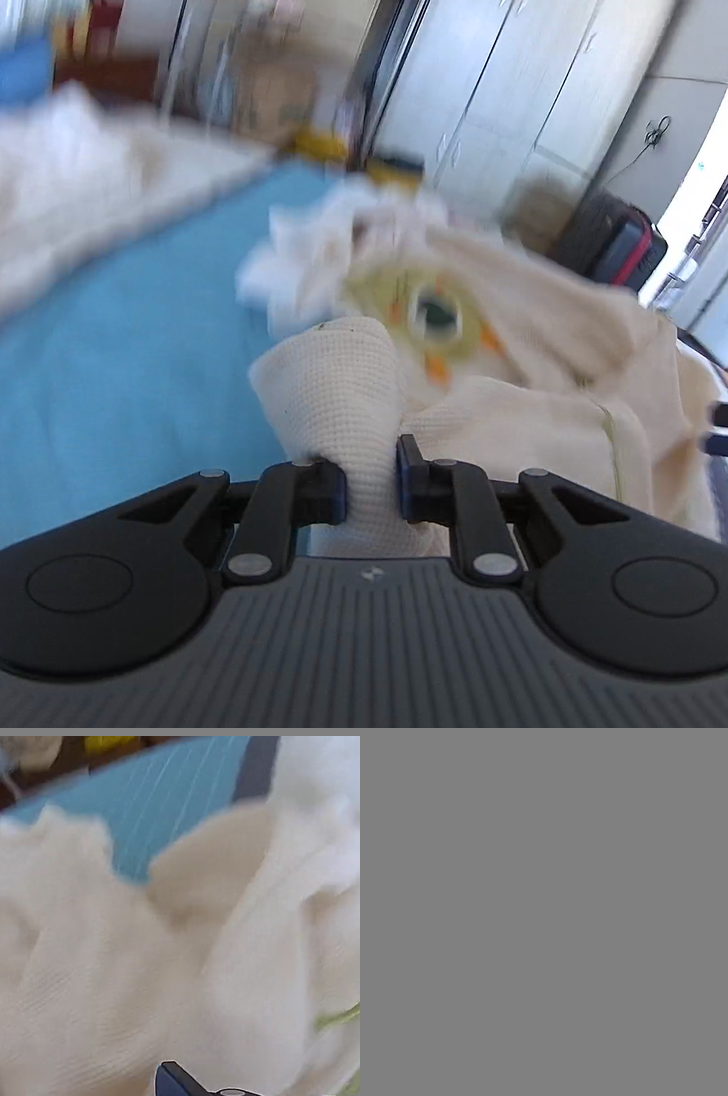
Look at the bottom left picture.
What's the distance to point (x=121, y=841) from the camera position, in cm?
Roughly 39.5 centimeters.
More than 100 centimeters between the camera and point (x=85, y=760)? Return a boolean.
true
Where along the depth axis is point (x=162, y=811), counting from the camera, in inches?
Its depth is about 15.7 inches.
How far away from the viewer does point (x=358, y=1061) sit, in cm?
Its depth is about 17.1 centimeters.
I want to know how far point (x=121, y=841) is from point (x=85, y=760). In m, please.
1.430 meters
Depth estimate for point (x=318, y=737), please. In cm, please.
I'd estimate 36.5 centimeters.
